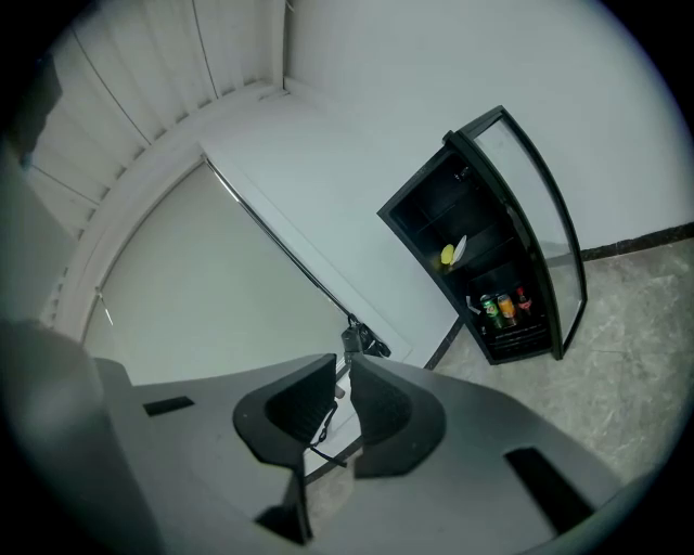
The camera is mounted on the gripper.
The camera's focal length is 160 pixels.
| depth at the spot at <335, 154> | 105 cm |
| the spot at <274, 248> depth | 114 cm |
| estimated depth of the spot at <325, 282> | 98 cm |
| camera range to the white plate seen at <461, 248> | 61 cm |
